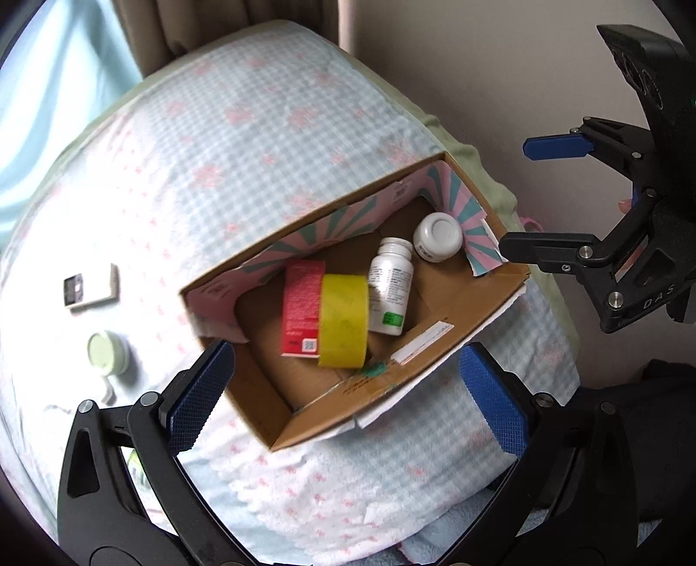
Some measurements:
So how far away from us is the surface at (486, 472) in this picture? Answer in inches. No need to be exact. In camera coordinates, the surface at (486, 472) has a depth of 10 inches.
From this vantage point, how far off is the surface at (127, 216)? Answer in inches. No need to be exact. From the viewpoint of this photo, the surface at (127, 216) is 13 inches away.
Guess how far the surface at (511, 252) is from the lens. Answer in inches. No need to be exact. From the lens, the surface at (511, 252) is about 5 inches away.
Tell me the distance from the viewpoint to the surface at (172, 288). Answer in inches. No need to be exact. The range from the camera to the surface at (172, 288) is 12 inches.
